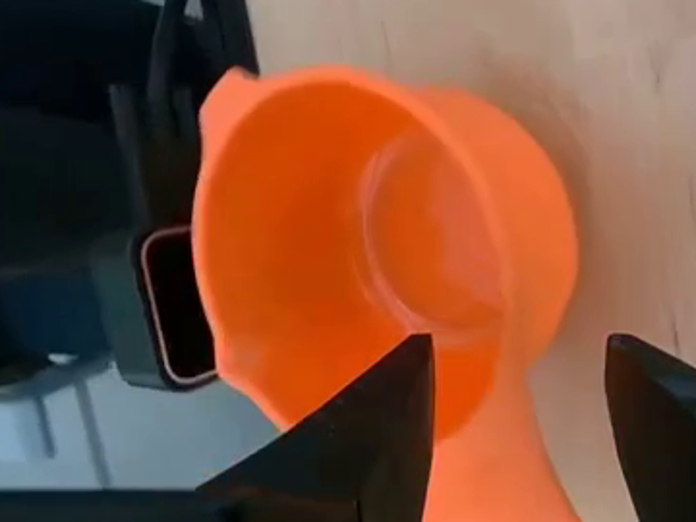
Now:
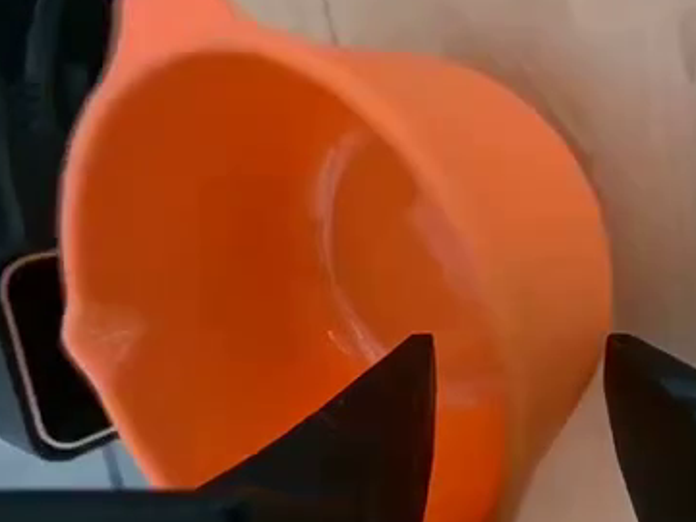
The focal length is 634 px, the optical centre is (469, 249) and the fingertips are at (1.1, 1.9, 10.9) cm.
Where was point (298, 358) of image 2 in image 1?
[357, 320]
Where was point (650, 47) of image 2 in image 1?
[628, 70]
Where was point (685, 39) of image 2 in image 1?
[653, 64]
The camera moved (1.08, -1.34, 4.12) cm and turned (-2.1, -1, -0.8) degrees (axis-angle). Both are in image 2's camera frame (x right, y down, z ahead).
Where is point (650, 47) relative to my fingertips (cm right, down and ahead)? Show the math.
Same point in image 1: (628, 70)
Lens distortion: small
With the camera's turn undone = (628, 70) rotated by (2.1, 1, 0.8) degrees = (644, 46)
Disparity in x = 644 - 650 = -6 px, too small to triangulate
Estimated depth ≈ 10.2 cm
Right of the camera = (x - centre x) * depth / focal length = (650 - 469) * 10.2 / 634 = 2.9 cm
Down from the camera = (y - centre y) * depth / focal length = (47 - 249) * 10.2 / 634 = -3.2 cm
From the fingertips = (right, down, depth) - fingertips = (2.9, -3.2, 10.2) - (1.1, 1.9, 10.9) = (1.8, -5.1, -0.7) cm
If I closed now, would that point be between the fingertips? no
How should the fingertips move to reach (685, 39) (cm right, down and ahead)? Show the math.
Same point in image 1: (653, 64)
Lens distortion: small
With the camera's turn undone = (653, 64) rotated by (2.1, 1, 0.8) degrees = (670, 40)
Disparity in x = 670 - 685 = -15 px
Pixels from centre = 670 - 469 = 201 px
Depth = (focal length * move right - pixels from centre * move ahead) / disparity = (634 * 1.08 - 201 * 4.12) / (-15) = (684.72 - 828.12) / (-15) = -143.4 / (-15) = 9.6 cm
Right of the camera = (x - centre x) * depth / focal length = (685 - 469) * 9.6 / 634 = 3.3 cm
Down from the camera = (y - centre y) * depth / focal length = (39 - 249) * 9.6 / 634 = -3.2 cm
From the fingertips = (right, down, depth) - fingertips = (3.3, -3.2, 9.6) - (1.1, 1.9, 10.9) = (2.2, -5.1, -1.3) cm
If I closed now, would that point be between the fingertips? no
